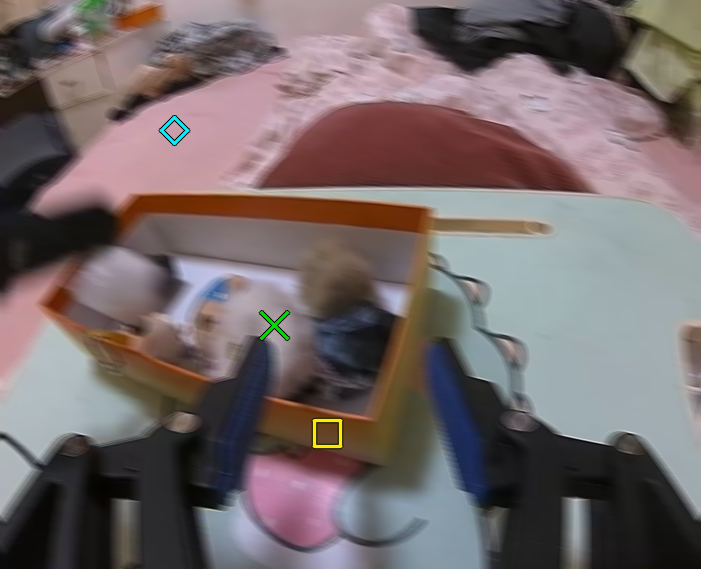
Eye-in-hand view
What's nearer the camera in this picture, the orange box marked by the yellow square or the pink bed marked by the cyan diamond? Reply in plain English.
Of the orange box marked by the yellow square and the pink bed marked by the cyan diamond, nearest the camera position is the orange box.
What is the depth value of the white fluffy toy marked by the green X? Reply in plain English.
The depth of the white fluffy toy marked by the green X is 16.7 centimeters.
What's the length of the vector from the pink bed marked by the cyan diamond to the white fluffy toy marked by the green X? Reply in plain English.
Measured in 3D, the distance from the pink bed marked by the cyan diamond to the white fluffy toy marked by the green X is 100.1 centimeters.
